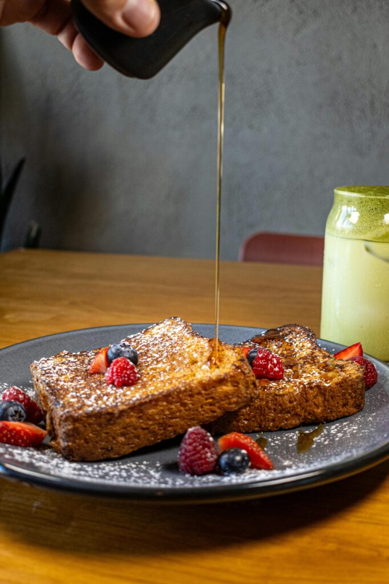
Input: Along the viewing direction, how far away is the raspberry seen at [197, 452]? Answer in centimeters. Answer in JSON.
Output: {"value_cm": 46.1}
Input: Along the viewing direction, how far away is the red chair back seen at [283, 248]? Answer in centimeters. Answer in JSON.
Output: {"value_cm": 115.4}
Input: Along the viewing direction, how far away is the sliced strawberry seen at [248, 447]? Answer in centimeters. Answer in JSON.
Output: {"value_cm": 47.1}
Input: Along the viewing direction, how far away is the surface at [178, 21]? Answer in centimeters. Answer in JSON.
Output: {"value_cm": 49.2}
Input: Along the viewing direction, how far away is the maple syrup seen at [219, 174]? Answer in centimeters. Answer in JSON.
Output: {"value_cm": 52.0}
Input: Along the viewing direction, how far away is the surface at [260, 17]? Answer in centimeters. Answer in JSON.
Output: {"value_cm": 150.2}
